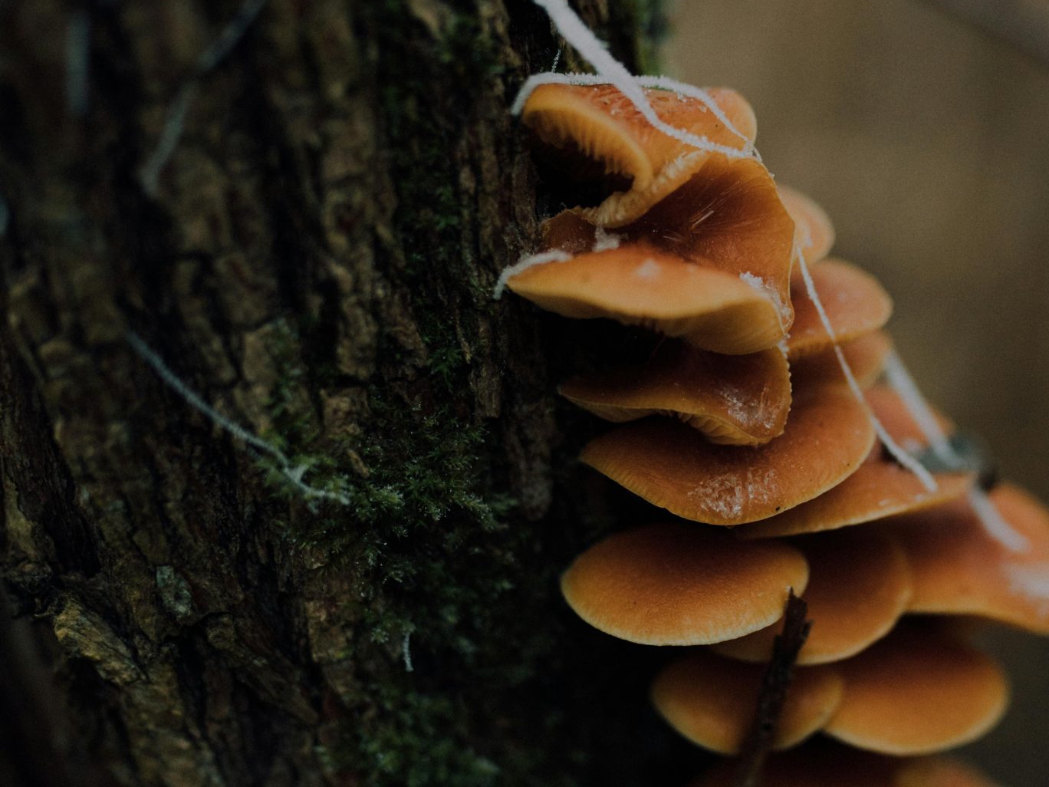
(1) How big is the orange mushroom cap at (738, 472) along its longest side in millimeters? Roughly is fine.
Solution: 37 mm
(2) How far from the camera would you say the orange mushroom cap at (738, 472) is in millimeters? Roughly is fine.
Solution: 176 mm
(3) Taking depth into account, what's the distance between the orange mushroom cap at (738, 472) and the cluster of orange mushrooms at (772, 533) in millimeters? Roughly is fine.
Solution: 13 mm
